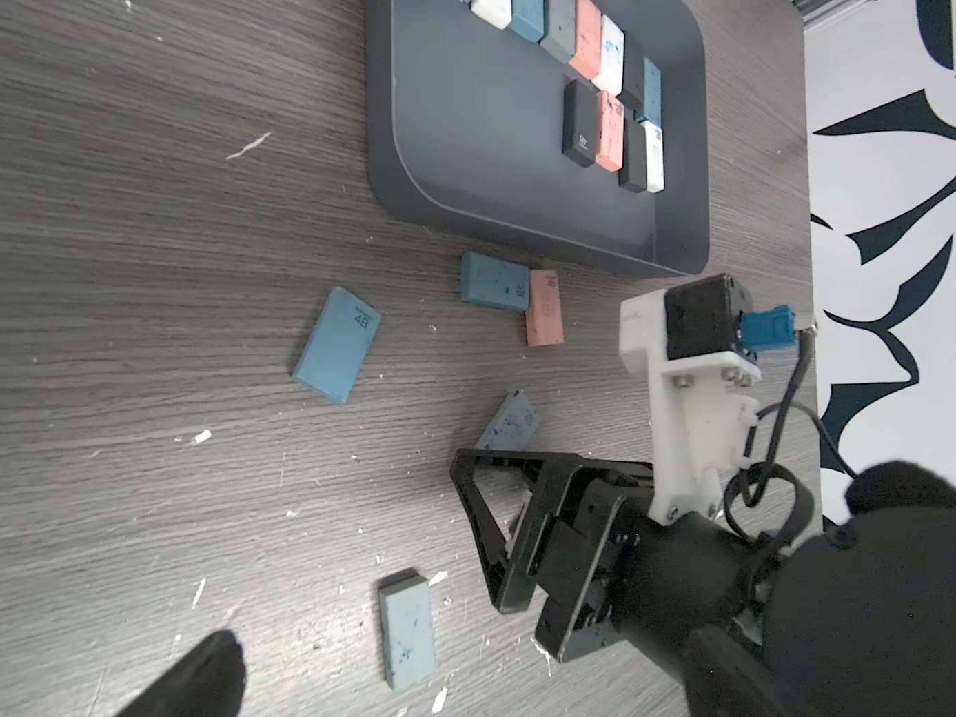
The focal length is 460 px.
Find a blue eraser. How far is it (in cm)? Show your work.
Location: (349, 320)
Opposite edges: (317, 392), (358, 300)
Size in the image = sqrt((358 - 317)**2 + (392 - 300)**2) = 101 px
Real size ~ 4.4 cm
Depth = focal length * real size / size in the image = 460 * 4.4 / 101 = 20.0 cm
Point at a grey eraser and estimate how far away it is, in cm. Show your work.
Location: (404, 598)
Opposite edges: (403, 579), (412, 685)
Size in the image = sqrt((412 - 403)**2 + (685 - 579)**2) = 106 px
Real size ~ 5.0 cm
Depth = focal length * real size / size in the image = 460 * 5.0 / 106 = 21.7 cm
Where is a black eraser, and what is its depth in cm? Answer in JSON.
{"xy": [578, 96], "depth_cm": 30.5}
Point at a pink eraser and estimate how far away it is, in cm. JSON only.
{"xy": [546, 308], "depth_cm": 29.0}
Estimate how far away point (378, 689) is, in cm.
22.7
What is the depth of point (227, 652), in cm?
9.1
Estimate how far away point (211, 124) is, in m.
0.19
